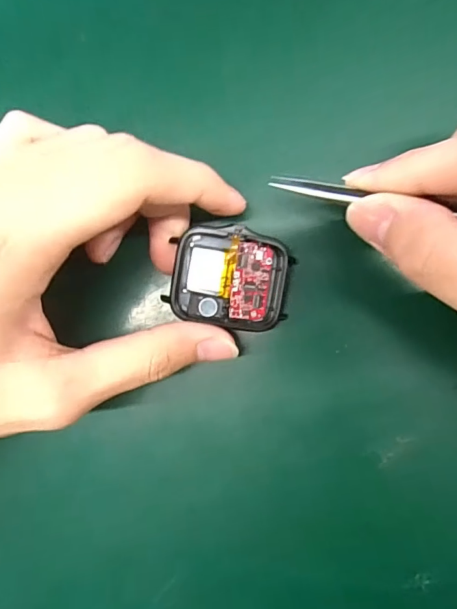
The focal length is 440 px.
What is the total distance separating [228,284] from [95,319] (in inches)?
2.26

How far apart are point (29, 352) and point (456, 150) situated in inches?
5.56

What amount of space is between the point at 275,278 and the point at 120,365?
6.8 centimetres

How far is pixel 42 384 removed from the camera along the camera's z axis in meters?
0.14

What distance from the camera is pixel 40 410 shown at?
0.473 ft

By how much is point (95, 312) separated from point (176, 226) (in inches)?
1.95

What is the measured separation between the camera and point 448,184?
128 mm

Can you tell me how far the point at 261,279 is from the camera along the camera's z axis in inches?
6.93

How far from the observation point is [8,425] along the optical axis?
143 mm

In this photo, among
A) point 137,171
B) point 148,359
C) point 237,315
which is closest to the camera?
point 137,171

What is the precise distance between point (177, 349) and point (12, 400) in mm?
56

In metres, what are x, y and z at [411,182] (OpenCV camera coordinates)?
(0.056, -0.037, 0.135)

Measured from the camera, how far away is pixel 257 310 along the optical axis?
17.7 cm

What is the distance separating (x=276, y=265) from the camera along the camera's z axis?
0.18 metres

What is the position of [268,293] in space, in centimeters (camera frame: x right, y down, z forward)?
(1.6, -0.5, 17.7)

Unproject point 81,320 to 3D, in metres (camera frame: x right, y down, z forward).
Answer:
(-0.059, 0.006, 0.179)

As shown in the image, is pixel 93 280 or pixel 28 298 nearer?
pixel 28 298

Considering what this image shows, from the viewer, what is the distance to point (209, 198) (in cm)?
15.3

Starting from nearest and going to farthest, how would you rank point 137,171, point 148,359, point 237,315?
point 137,171 → point 148,359 → point 237,315

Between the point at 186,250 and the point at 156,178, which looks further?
the point at 186,250

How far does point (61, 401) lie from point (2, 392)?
0.059 feet

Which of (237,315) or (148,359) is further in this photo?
(237,315)

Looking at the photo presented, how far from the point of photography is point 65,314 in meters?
0.17
